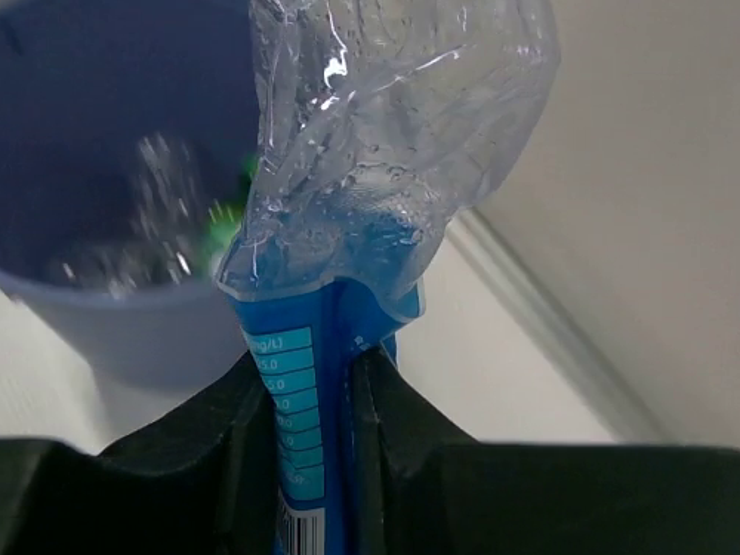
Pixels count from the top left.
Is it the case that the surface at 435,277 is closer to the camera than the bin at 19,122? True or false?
False

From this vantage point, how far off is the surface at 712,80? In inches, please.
About 15.0 in

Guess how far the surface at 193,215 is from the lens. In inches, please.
About 20.0 in

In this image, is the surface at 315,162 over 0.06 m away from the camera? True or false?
True

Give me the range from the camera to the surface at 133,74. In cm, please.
About 42.3 cm

